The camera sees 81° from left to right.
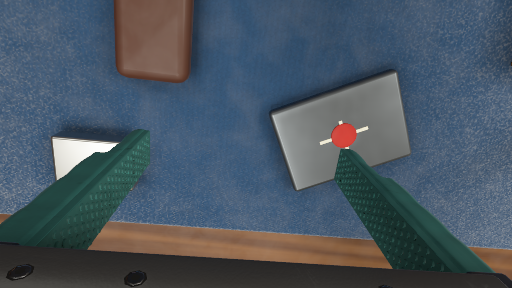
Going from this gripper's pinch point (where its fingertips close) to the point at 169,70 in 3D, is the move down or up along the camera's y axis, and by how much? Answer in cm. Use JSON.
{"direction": "up", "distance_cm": 11.7}

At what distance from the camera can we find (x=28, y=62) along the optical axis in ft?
1.556

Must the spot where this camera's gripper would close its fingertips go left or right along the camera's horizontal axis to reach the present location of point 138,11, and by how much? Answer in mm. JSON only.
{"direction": "left", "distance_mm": 156}

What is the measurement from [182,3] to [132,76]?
0.130 meters

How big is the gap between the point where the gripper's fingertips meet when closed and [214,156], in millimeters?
341

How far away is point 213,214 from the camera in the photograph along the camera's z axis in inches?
22.89

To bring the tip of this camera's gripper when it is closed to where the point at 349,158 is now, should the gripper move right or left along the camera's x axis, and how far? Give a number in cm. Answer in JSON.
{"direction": "right", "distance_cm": 6.7}

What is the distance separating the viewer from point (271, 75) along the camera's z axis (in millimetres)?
499

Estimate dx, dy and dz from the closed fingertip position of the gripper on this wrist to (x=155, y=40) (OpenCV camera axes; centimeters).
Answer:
(-13.7, -15.6, 22.2)

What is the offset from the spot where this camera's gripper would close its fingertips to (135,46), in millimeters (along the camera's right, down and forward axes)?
(-166, -148, 224)

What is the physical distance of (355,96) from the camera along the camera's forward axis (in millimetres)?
492

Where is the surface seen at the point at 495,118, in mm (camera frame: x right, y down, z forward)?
(431, -46, 542)

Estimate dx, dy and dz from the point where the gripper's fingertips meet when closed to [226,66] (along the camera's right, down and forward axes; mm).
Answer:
(-41, -134, 282)

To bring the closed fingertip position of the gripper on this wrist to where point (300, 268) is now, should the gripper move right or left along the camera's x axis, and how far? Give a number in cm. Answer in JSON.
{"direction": "right", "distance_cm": 1.8}

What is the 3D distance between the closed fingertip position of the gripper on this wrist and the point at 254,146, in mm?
331

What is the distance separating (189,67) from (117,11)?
4.73 inches

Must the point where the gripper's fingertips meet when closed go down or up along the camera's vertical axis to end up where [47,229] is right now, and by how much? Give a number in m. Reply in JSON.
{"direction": "down", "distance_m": 0.019}

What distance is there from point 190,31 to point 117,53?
4.34 inches

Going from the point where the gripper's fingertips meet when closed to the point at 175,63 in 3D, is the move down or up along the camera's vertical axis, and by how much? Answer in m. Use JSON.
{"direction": "up", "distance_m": 0.126}

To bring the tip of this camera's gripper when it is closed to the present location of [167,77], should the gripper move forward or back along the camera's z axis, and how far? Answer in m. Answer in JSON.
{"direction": "forward", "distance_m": 0.242}
